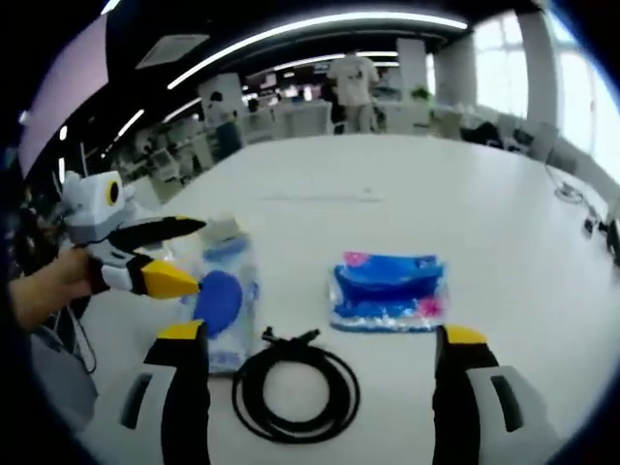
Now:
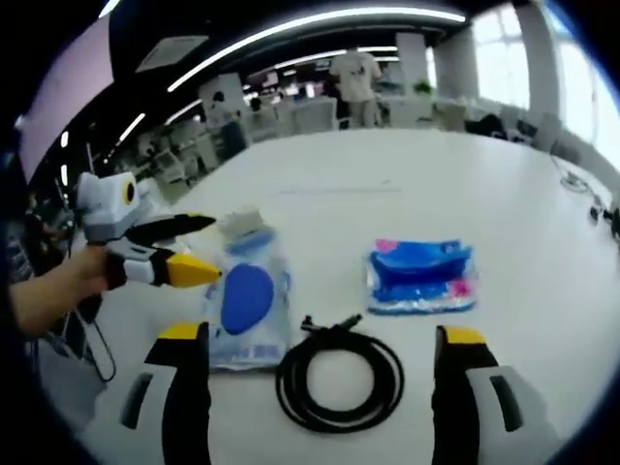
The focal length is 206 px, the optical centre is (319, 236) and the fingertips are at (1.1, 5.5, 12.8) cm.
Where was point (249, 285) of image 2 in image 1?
[221, 291]
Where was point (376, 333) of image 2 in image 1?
[334, 348]
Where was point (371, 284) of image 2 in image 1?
[334, 299]
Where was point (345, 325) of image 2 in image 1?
[303, 339]
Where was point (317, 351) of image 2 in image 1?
[276, 361]
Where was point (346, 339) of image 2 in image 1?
[303, 352]
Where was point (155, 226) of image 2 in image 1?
[141, 229]
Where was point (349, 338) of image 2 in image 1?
[306, 352]
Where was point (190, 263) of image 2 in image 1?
[166, 272]
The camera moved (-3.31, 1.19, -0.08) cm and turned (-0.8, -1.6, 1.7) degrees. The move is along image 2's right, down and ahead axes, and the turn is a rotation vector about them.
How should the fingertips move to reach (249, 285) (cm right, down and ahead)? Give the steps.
Match in image 1: (221, 291)
Lens distortion: too large to triangulate
Depth ≈ 25.7 cm
Right of the camera ≈ -9.3 cm
Down from the camera ≈ 6.5 cm
From the fingertips = (right, down, depth) − fingertips = (-9.3, 6.5, 25.7) − (1.1, 5.5, 12.8) = (-10.4, 1.0, 12.9) cm
If I closed now, would that point be between the fingertips? no
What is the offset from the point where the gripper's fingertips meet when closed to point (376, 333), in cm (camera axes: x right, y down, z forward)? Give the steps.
Match in image 1: (334, 348)
Lens distortion: too large to triangulate
Depth ≈ 19.1 cm
Right of the camera ≈ 5.9 cm
Down from the camera ≈ 10.1 cm
From the fingertips = (right, down, depth) − fingertips = (5.9, 10.1, 19.1) − (1.1, 5.5, 12.8) = (4.8, 4.6, 6.3) cm
If I closed now, would that point be between the fingertips? no
